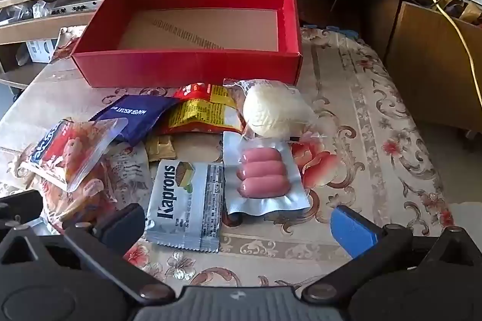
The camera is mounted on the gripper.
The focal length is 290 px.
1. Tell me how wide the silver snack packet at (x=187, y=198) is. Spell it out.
Six centimetres
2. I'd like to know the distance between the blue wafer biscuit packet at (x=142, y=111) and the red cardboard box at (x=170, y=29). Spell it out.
Nineteen centimetres
